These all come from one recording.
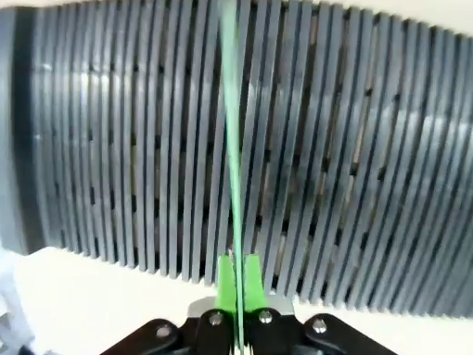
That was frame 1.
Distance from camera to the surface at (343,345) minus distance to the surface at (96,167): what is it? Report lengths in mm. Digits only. -116
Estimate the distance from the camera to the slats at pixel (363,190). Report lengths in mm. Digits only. 180
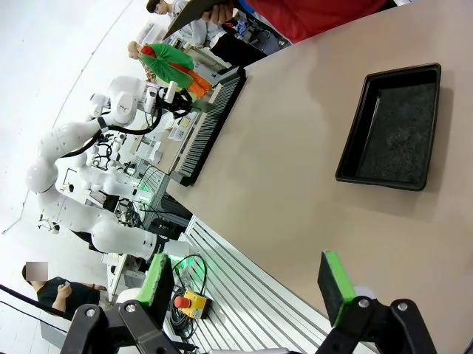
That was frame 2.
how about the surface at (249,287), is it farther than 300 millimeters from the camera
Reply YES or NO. YES.
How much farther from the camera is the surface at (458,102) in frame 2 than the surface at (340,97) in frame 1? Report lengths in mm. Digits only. 82
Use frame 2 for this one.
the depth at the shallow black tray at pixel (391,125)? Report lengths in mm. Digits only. 326
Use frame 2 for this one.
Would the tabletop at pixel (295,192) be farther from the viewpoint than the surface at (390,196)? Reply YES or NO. YES.
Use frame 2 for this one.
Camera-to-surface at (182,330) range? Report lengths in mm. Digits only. 837
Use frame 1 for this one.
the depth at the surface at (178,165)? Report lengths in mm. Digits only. 192
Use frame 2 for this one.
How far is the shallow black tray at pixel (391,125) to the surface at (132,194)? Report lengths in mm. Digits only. 2012
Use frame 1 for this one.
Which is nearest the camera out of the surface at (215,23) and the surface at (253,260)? surface at (253,260)
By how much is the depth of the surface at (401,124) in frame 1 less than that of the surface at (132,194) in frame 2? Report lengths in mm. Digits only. 1863
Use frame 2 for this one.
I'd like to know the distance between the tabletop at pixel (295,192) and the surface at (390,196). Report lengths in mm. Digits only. 186
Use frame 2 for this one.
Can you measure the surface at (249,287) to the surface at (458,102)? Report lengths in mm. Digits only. 633
